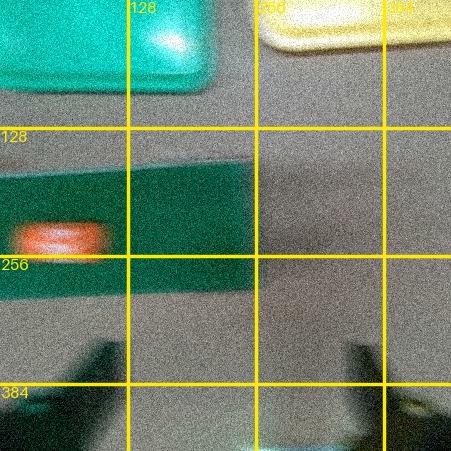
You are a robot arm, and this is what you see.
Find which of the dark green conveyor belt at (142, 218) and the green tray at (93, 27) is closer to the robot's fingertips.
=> The dark green conveyor belt
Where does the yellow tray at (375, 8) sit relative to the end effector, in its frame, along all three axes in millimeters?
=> Right by 138 millimeters, up by 257 millimeters and forward by 310 millimeters
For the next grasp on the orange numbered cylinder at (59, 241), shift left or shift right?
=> Left
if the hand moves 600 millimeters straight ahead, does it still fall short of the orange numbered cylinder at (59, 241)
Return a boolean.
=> False
